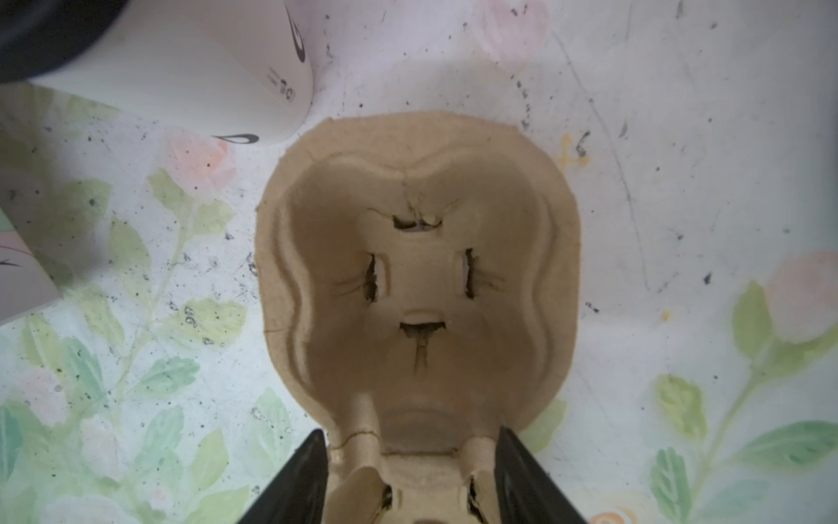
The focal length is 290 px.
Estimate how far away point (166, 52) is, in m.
0.073
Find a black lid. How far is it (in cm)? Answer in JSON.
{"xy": [62, 18], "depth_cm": 5.6}
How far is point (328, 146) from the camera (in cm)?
9.1
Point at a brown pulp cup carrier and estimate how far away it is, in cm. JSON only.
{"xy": [417, 221], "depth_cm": 13.6}
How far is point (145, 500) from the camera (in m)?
0.199
